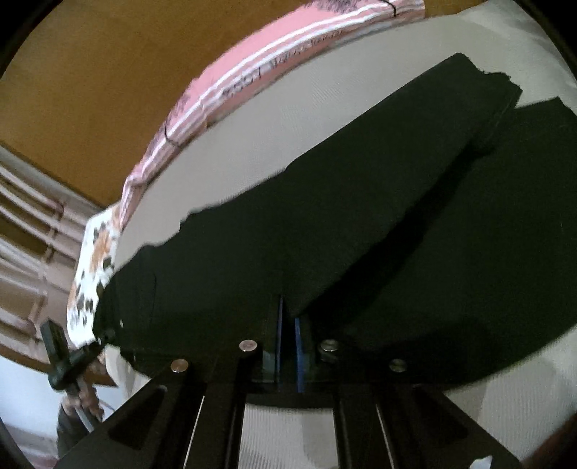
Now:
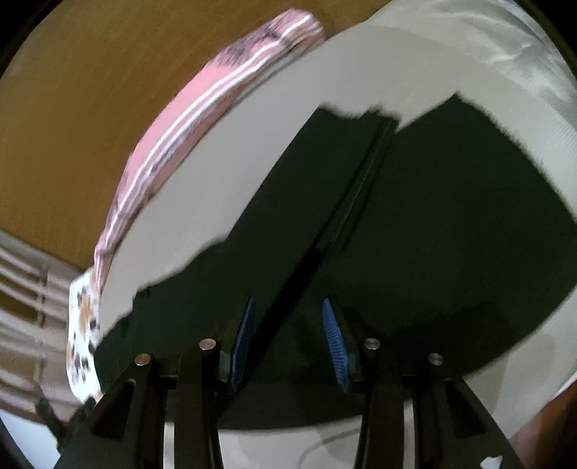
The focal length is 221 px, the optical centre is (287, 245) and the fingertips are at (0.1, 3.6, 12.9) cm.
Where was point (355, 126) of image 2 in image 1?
[488, 79]
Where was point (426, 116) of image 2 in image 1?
[537, 105]
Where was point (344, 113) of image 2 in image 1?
[477, 66]
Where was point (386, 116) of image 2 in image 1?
[513, 82]
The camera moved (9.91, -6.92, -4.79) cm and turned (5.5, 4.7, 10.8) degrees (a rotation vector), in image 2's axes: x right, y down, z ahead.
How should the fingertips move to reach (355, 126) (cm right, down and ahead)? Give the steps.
In image 1: (488, 79)
Lens distortion: too large to triangulate
Estimated depth: about 18.6 cm
Right of the camera: about 6.6 cm
Down from the camera: about -11.5 cm
Offset = (right, down, depth) - fingertips = (6.6, -11.5, 18.6) - (0.1, 3.6, 12.9) = (6.5, -15.1, 5.7) cm
Between the fingers? no
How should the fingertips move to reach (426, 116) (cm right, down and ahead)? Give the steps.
In image 1: (537, 105)
Lens distortion: too large to triangulate
Estimated depth: about 15.0 cm
Right of the camera: about 12.9 cm
Down from the camera: about -12.0 cm
Offset = (right, down, depth) - fingertips = (12.9, -12.0, 15.0) - (0.1, 3.6, 12.9) = (12.8, -15.6, 2.1) cm
Between the fingers? no
